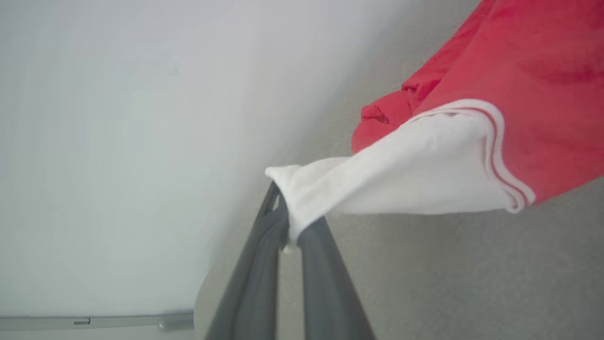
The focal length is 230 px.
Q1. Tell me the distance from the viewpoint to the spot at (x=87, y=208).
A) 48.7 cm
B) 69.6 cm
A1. A

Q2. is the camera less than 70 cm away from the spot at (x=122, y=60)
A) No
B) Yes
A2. B

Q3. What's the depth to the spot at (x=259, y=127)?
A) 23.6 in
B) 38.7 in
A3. A

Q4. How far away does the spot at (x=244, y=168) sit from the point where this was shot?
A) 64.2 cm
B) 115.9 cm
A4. A

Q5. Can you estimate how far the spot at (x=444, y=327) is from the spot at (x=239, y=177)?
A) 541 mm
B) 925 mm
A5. A

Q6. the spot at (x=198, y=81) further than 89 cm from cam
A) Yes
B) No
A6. B

